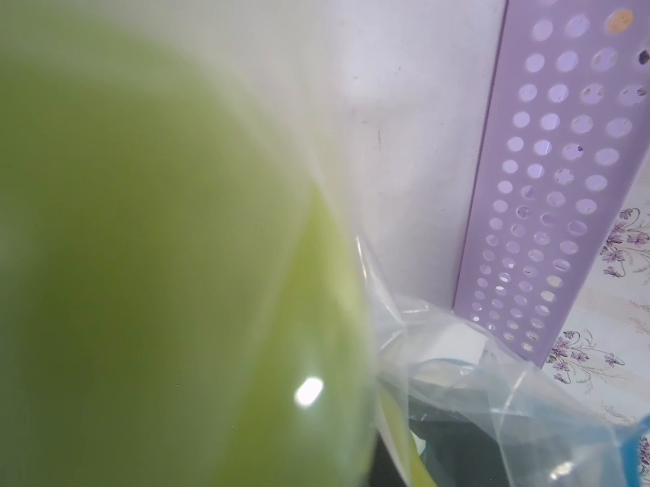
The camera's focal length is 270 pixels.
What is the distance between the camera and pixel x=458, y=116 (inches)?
roughly 6.5 in
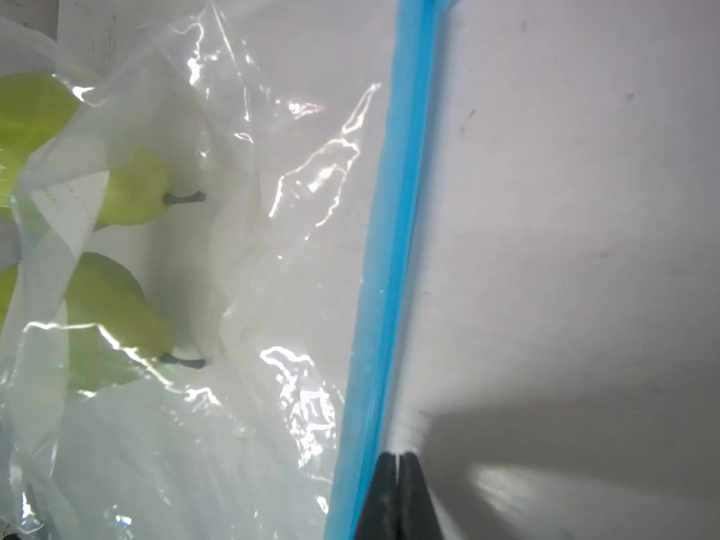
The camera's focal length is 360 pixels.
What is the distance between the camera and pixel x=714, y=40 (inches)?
roughly 2.3 in
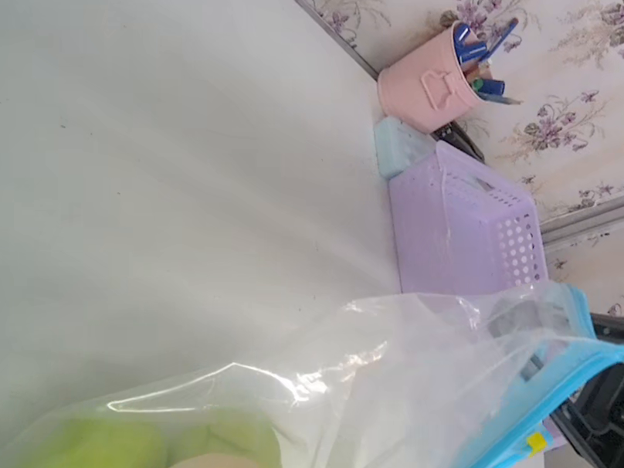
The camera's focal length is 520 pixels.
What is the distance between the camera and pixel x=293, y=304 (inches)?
roughly 19.1 in
